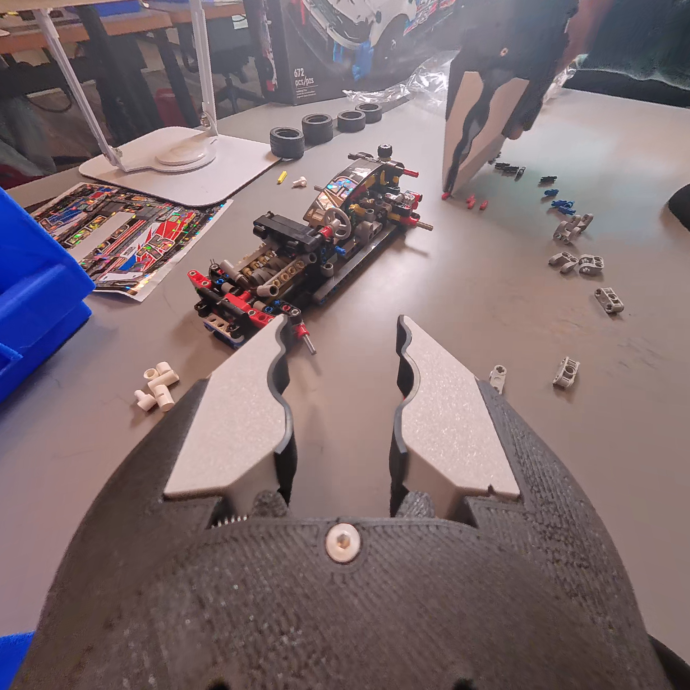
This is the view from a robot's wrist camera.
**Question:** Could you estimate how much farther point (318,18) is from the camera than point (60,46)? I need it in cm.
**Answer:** 18.6 cm.

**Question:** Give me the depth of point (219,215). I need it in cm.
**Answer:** 30.6 cm.

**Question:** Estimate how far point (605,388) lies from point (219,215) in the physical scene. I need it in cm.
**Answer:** 36.2 cm.

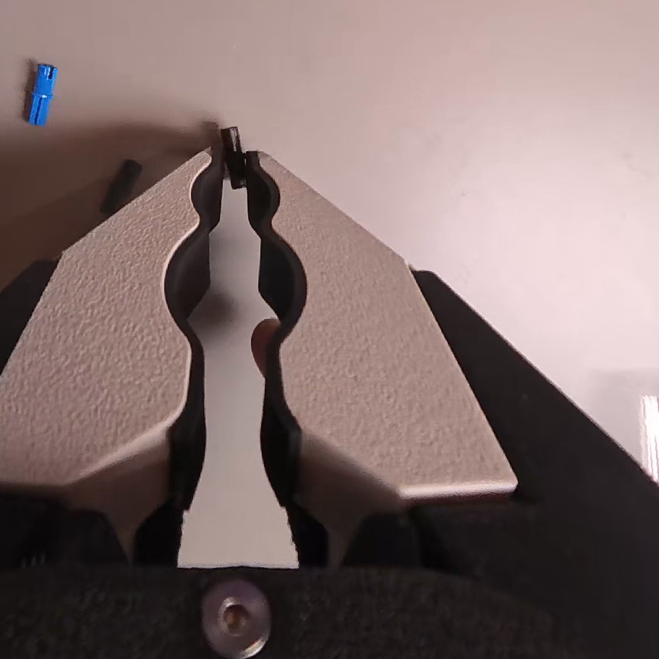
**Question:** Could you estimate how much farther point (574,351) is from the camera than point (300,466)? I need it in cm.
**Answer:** 11.0 cm.

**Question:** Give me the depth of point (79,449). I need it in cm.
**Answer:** 6.8 cm.

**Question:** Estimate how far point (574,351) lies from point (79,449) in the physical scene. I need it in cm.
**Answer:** 15.5 cm.

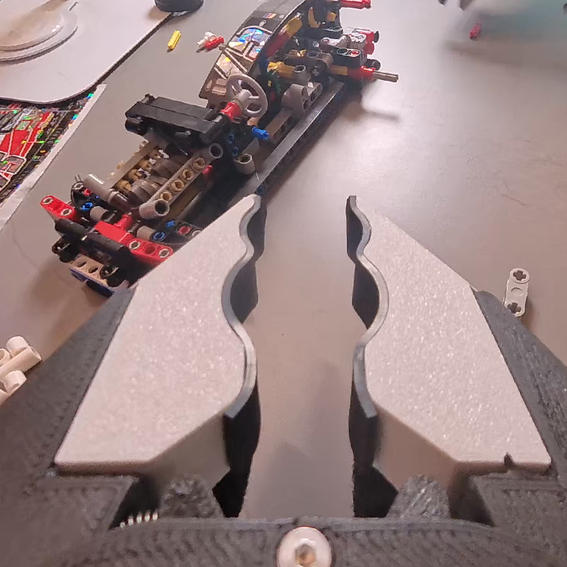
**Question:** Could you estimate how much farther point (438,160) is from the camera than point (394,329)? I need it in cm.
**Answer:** 15.2 cm.

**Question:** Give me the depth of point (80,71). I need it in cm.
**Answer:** 35.4 cm.

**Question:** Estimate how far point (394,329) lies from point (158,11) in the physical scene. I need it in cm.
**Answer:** 42.2 cm.

